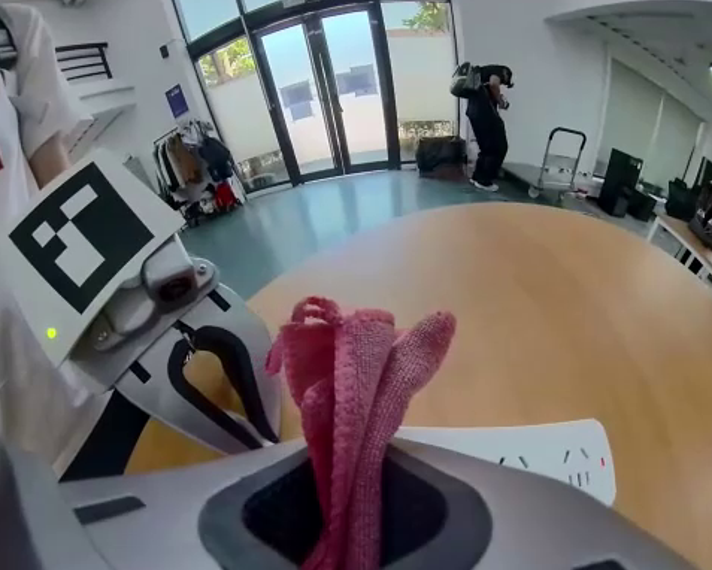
Locate any cloth and estimate the distance from the camera (inches).
353,379, 3 in
I want to know how far the spot at pixel 469,396 is from the camera. No need to be exact. Reply in plain English.
The spot at pixel 469,396 is at a depth of 6 in.
What depth would a depth sensor at the camera report for the spot at pixel 412,484? No need to be exact. Reply in plain English.
The distance between the lens and the spot at pixel 412,484 is 2 in.
